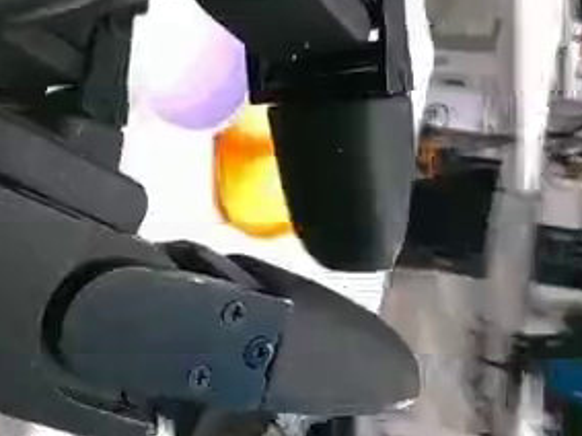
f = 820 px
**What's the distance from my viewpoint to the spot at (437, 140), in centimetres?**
Estimated at 269.0cm.

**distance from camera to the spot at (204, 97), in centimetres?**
That's 39.3cm.

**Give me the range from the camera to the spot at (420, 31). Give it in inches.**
Approximately 34.2in.

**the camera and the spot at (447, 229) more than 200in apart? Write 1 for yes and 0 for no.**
0

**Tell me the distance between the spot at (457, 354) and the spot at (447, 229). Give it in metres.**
1.722m or so.

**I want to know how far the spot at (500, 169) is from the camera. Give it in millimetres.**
Its depth is about 2721mm.

